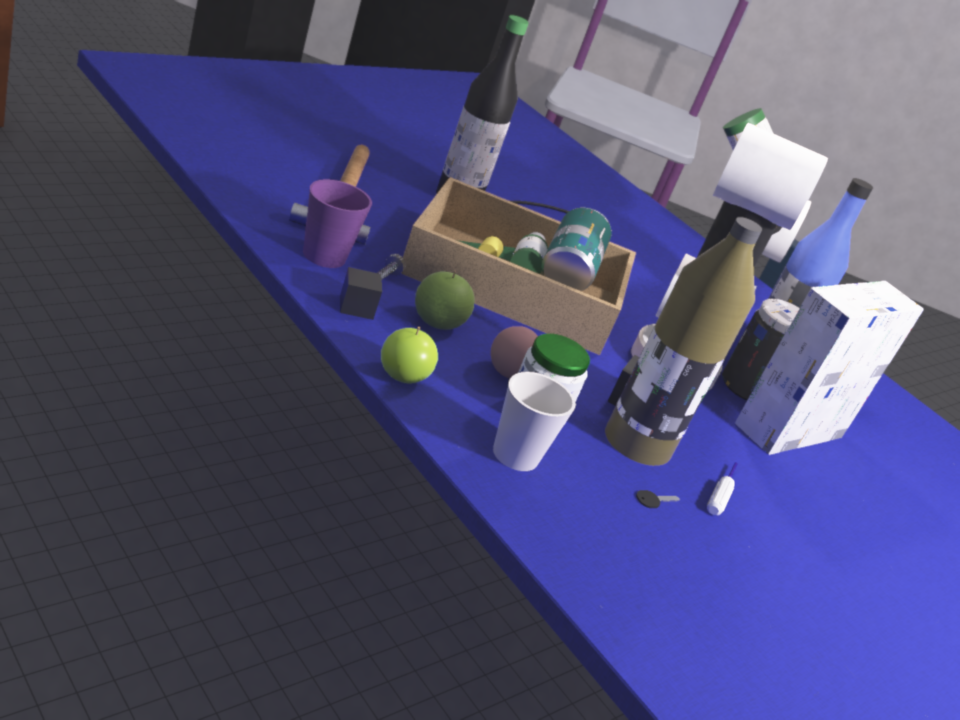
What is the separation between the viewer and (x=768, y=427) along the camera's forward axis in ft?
4.571

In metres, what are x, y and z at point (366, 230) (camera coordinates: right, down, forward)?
(-0.158, -0.181, 1.500)

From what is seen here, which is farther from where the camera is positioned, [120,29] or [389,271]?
[120,29]

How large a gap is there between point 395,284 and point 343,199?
13.4cm

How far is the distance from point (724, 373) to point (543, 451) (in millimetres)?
431

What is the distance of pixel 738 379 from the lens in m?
1.488

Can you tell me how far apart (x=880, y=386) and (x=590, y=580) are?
2.610 feet

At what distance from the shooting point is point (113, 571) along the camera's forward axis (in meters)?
1.749

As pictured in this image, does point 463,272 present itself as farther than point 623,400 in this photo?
Yes

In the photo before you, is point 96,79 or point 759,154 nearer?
point 759,154

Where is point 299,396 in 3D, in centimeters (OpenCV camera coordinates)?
(-38.3, 7.8, 228.3)

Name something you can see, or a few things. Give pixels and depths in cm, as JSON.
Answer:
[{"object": "cup", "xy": [529, 425], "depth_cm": 115.7}, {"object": "screwdriver", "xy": [721, 494], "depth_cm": 125.7}]

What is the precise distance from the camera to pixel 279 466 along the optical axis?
2083 millimetres

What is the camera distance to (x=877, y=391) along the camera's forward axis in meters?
1.654

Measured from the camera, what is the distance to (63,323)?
2.232 metres

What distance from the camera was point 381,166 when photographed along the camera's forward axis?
1.752 meters

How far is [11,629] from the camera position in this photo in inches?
63.03

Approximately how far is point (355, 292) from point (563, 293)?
28.6 cm
